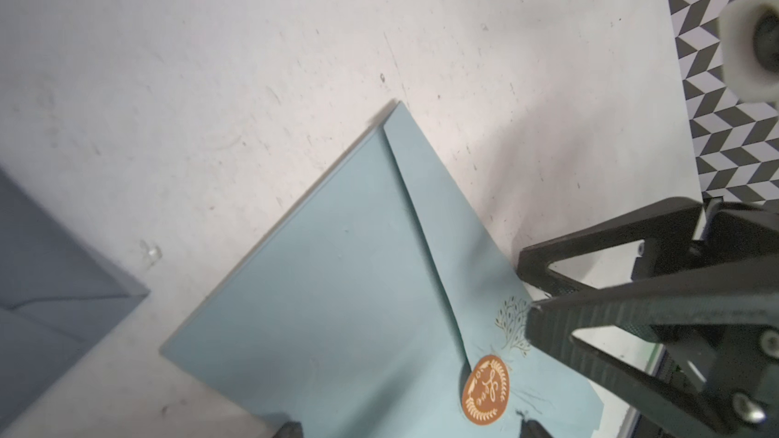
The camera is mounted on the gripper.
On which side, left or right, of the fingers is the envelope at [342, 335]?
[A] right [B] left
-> [B]
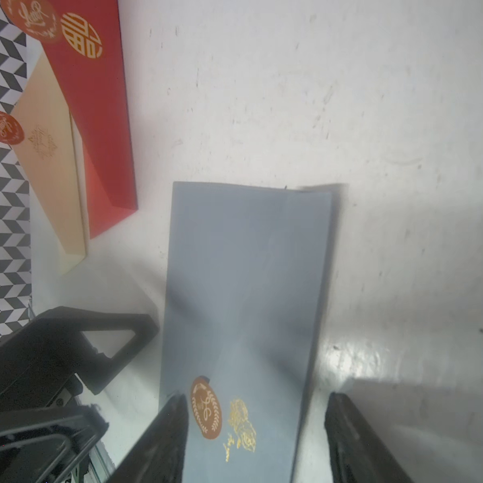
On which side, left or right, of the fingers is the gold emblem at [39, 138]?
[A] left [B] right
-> [A]
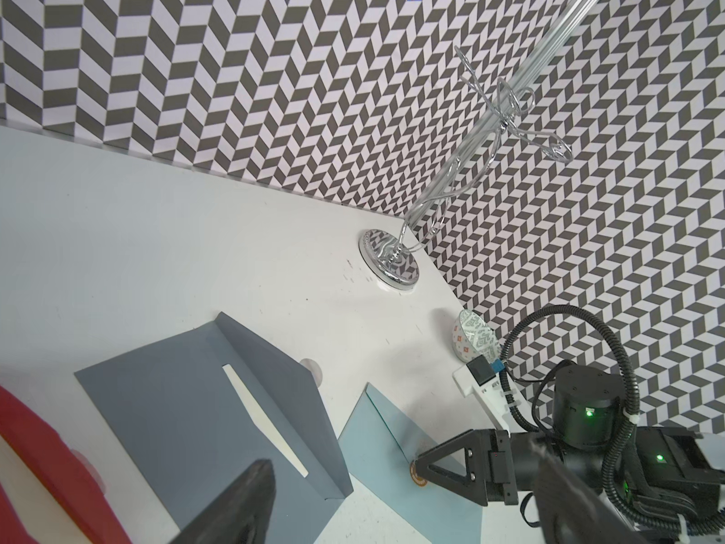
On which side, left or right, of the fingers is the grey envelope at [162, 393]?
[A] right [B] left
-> [B]
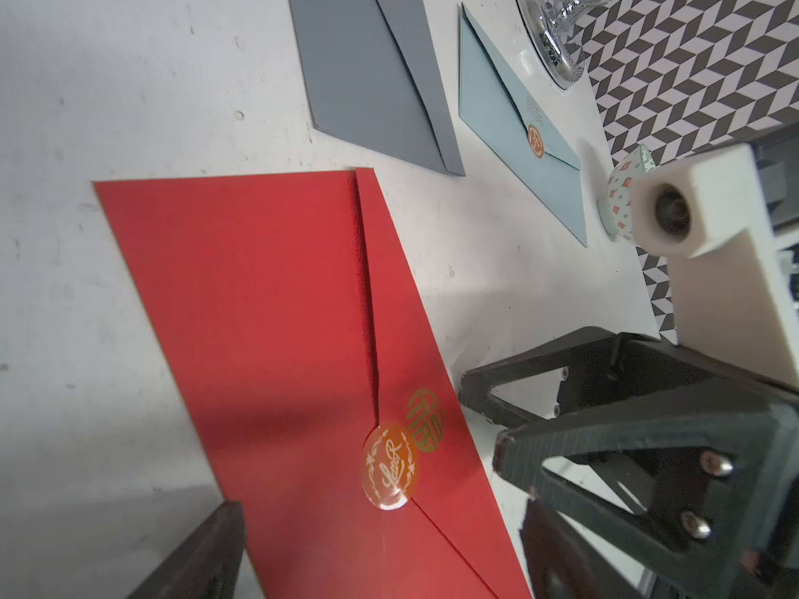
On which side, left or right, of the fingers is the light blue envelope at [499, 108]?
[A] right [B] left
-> [A]
